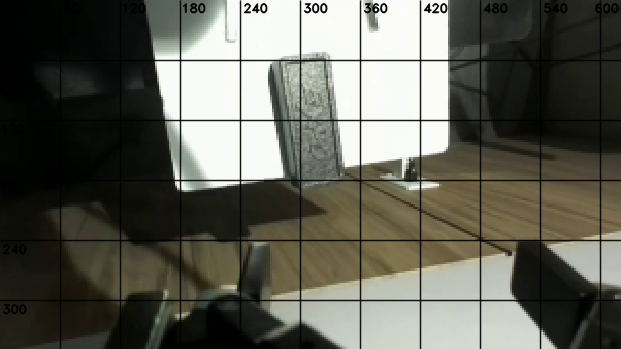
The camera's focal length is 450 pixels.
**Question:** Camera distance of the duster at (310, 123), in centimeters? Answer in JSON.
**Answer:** {"answer_cm": 42.1}

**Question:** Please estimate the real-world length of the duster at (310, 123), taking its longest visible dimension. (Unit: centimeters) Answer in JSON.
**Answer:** {"answer_cm": 12.2}

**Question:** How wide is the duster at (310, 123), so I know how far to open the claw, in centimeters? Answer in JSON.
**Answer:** {"answer_cm": 6.0}

